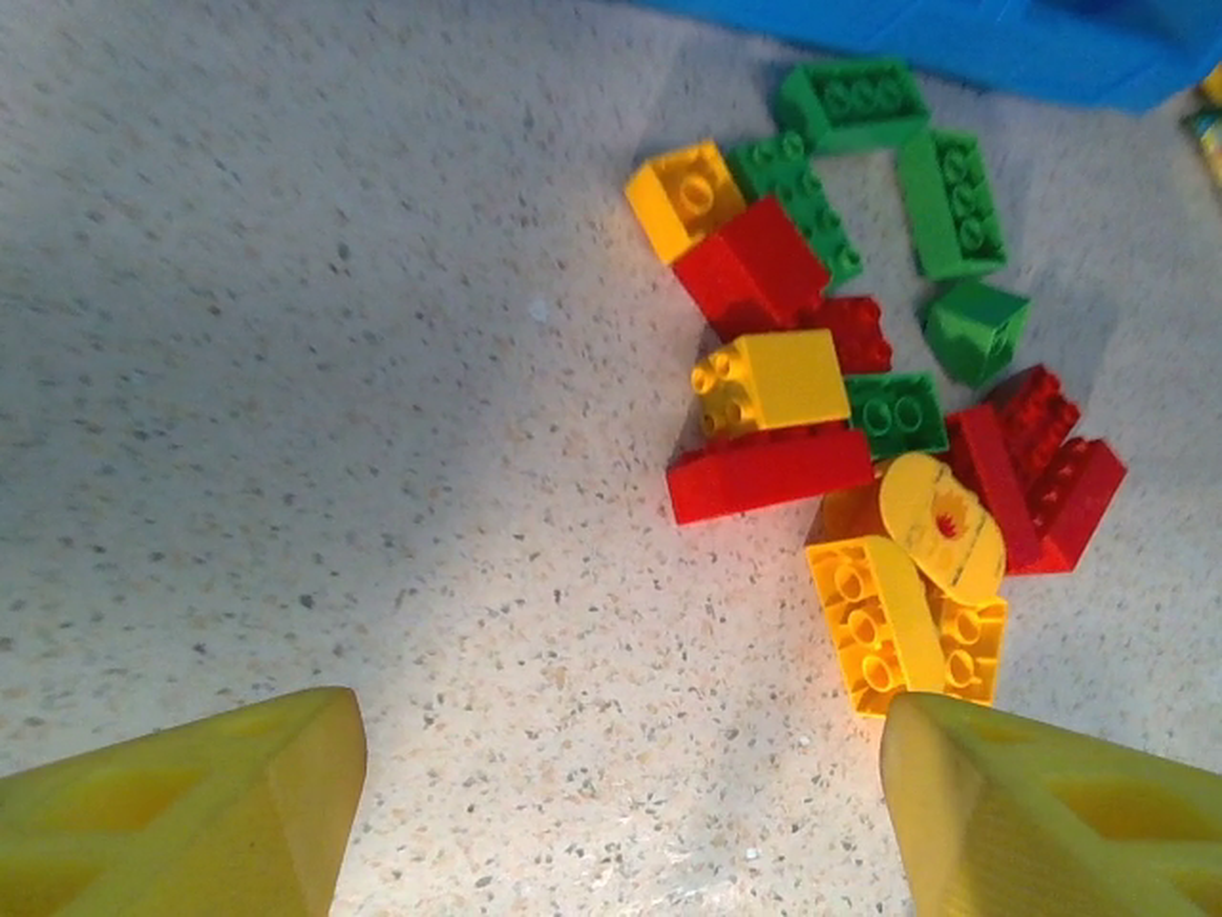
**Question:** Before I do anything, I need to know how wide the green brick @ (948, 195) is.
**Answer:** 39 mm.

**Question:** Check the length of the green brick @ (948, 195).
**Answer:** 68 mm.

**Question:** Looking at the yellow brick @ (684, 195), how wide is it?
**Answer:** 38 mm.

